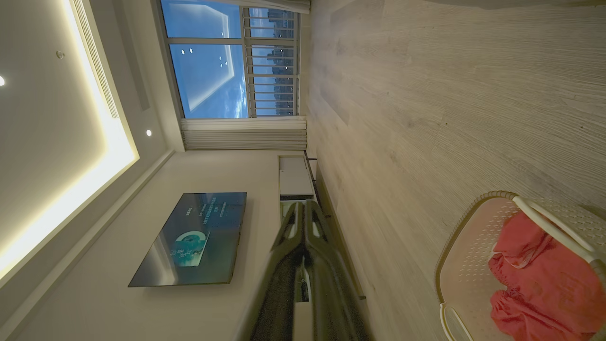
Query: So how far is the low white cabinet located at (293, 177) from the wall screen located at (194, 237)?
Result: Somewhere around 108 cm.
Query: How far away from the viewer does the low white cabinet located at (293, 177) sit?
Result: Depth: 246 cm.
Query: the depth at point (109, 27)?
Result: It's 309 cm away.
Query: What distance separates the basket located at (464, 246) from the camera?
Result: Close to 48 cm.
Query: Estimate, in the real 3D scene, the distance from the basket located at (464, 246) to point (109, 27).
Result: Estimated: 447 cm.
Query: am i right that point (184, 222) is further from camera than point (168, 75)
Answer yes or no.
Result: no
